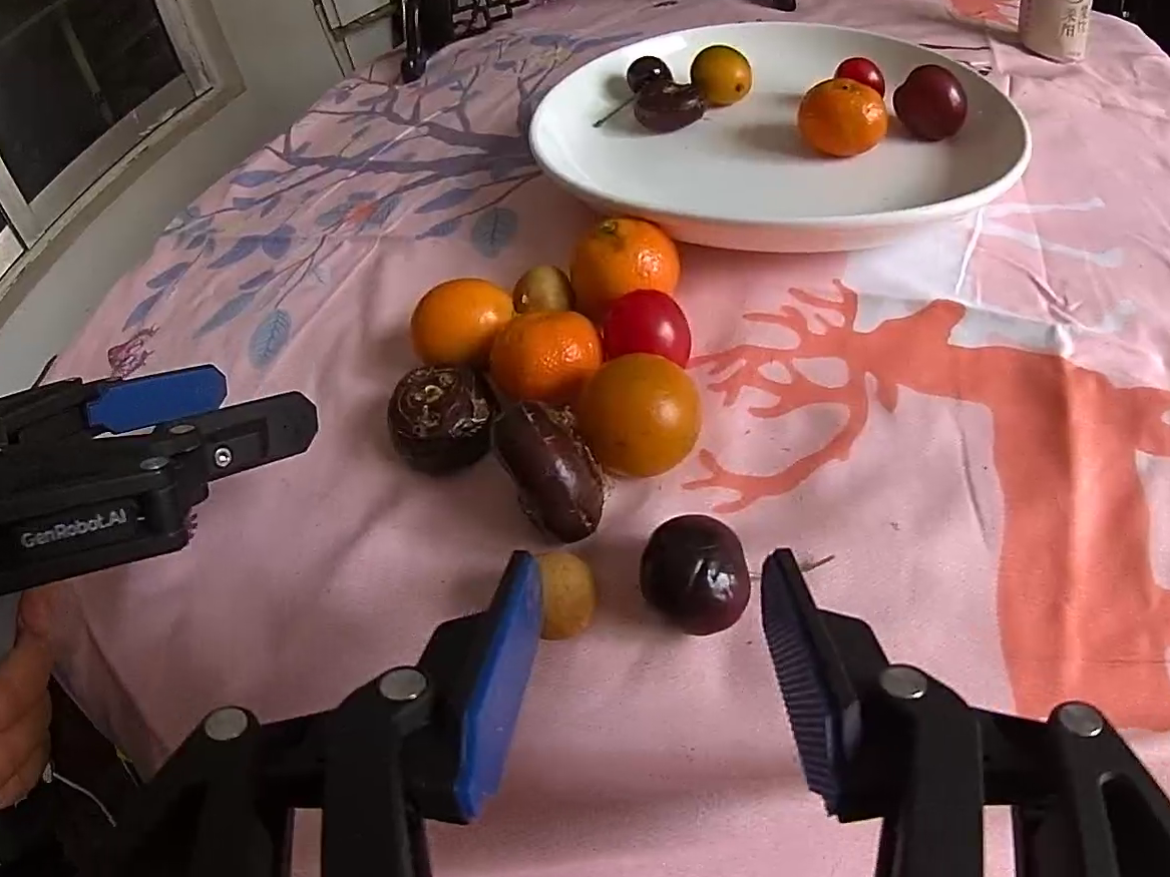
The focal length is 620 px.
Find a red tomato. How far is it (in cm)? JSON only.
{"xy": [643, 319], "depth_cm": 19.8}
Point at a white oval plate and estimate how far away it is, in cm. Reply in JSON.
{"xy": [738, 179], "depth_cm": 28.0}
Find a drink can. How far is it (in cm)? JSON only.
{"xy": [1055, 7], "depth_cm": 34.3}
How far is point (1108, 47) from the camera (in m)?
0.397
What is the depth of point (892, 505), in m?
0.170
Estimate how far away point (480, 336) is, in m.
0.213
